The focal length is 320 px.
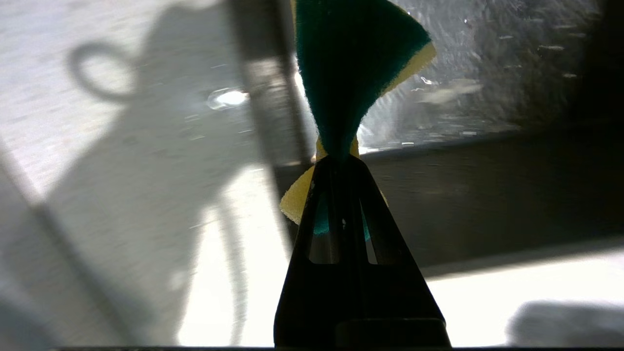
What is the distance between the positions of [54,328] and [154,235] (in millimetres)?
83

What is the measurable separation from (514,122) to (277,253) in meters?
0.370

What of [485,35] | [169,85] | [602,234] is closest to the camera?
[169,85]

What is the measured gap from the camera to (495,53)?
0.385 m

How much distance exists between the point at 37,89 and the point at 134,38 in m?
0.059

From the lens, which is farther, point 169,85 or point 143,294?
point 143,294

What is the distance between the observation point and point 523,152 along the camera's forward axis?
14.94 inches

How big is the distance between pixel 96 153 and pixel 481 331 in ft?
1.093

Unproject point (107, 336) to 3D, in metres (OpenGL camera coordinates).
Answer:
(-0.163, -0.124, -0.250)

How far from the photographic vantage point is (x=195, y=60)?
7.45 inches

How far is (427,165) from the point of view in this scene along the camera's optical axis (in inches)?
15.41

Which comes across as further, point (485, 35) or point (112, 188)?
point (485, 35)

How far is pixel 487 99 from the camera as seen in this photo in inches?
16.00

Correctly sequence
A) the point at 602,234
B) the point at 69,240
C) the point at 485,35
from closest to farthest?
the point at 69,240 → the point at 602,234 → the point at 485,35

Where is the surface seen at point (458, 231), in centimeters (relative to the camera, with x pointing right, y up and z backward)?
(13.4, -4.7, -29.1)

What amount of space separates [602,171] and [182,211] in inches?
16.14

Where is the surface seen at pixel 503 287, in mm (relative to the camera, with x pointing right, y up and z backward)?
(161, -91, -267)

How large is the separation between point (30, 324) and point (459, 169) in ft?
1.321

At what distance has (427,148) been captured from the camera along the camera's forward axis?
423 millimetres

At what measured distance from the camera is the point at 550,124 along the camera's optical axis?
1.377ft

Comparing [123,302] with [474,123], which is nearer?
[123,302]

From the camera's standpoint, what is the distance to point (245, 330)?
271 millimetres

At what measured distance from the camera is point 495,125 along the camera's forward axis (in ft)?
1.374
